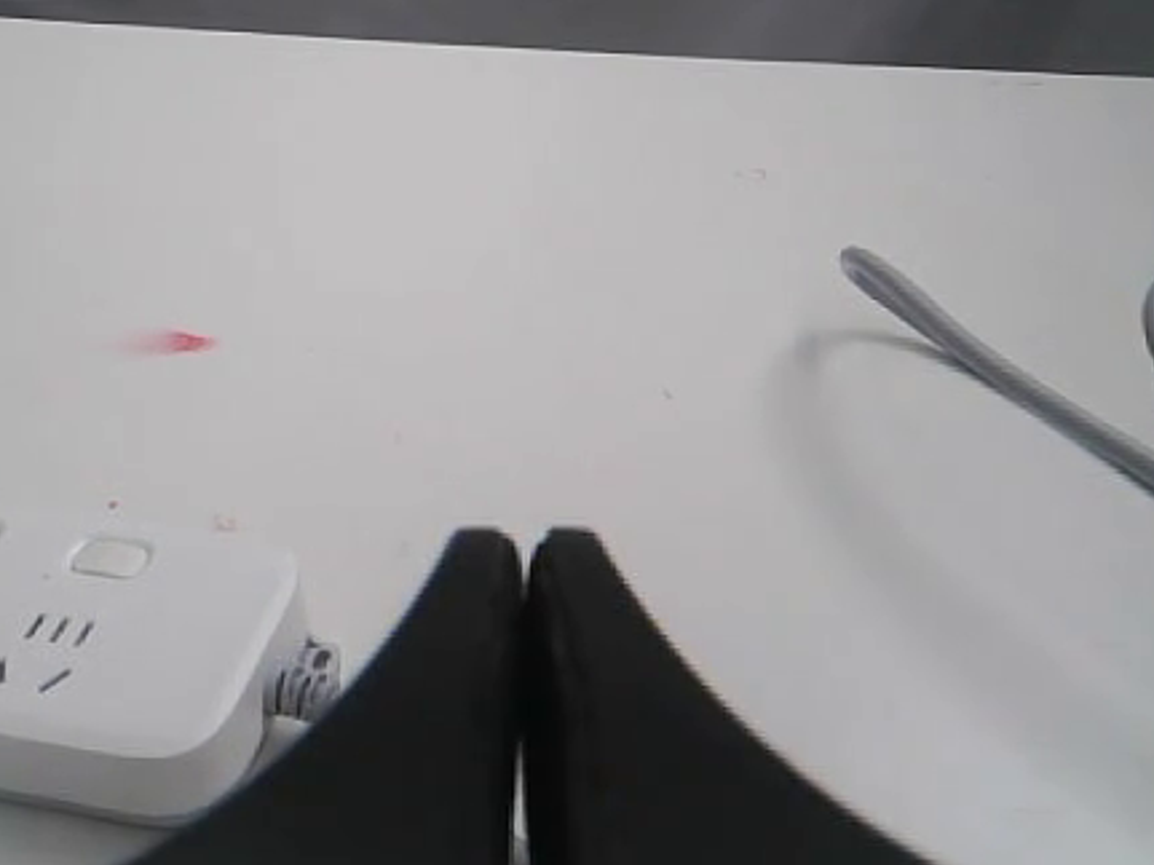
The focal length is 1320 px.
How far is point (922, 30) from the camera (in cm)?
121.5
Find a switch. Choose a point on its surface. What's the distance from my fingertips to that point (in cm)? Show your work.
Where the fingertips would meet: pixel (523, 692), depth ≈ 12.0 cm
Switch: pixel (108, 558), depth ≈ 33.8 cm
Forward = object depth - fingertip depth = 33.8 - 12.0 = 21.8 cm
Right of the fingertips ≈ -10.3 cm
Down from the fingertips ≈ 2.7 cm
Straight-line distance = sqrt(forward^2 + right^2 + down^2) = sqrt(21.8^2 + (-10.3)^2 + 2.7^2) = 24.3 cm
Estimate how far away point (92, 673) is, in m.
0.306
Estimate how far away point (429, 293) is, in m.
0.501
